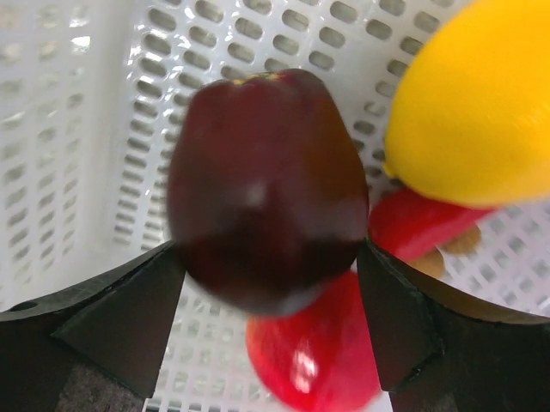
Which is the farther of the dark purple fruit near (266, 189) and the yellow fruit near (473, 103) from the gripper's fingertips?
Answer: The yellow fruit
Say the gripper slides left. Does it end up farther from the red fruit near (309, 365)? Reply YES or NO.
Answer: YES
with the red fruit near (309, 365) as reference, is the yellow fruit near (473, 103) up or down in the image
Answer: Up
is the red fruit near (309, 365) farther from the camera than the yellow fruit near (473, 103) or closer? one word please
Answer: Farther
